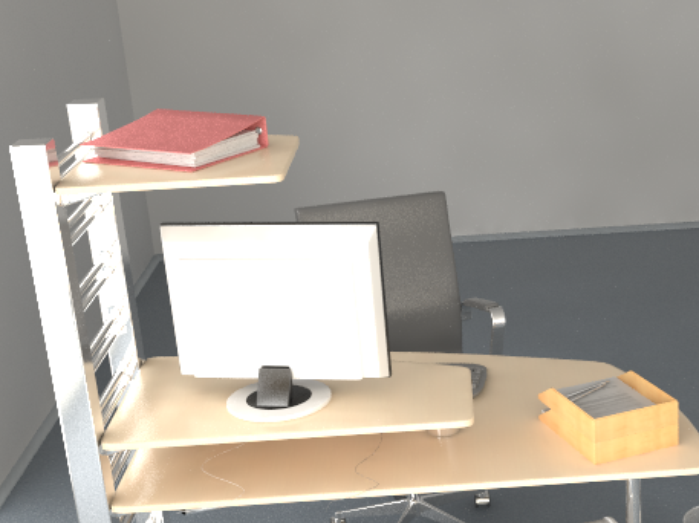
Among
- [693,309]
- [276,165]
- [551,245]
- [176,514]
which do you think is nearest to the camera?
[276,165]

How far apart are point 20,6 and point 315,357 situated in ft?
10.2

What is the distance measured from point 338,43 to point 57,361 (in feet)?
15.0

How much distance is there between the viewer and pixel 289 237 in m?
3.14

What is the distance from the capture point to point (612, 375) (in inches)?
142

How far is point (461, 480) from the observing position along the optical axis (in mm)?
3090

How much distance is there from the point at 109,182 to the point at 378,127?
183 inches

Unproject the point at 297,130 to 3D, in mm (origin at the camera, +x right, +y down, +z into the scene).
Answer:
(-273, -704, 7528)

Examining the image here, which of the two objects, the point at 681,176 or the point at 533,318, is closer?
the point at 533,318

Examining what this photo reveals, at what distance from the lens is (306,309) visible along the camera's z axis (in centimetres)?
315

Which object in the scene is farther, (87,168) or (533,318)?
(533,318)

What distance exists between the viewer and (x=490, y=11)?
7277mm

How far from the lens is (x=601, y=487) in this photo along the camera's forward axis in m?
4.57

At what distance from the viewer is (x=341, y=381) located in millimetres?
3325

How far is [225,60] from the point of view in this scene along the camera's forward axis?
744 cm

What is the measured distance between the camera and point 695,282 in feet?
21.7

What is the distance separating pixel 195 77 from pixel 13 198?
7.30ft

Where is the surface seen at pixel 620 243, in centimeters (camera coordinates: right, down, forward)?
(148, -10, 734)

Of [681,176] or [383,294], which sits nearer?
[383,294]

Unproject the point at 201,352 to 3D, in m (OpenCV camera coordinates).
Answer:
(-0.35, 0.22, 3.26)

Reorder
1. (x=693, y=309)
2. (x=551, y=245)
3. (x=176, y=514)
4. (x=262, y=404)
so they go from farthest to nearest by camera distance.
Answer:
(x=551, y=245), (x=693, y=309), (x=176, y=514), (x=262, y=404)

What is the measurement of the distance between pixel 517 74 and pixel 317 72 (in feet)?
3.52

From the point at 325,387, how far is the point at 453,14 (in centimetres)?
438
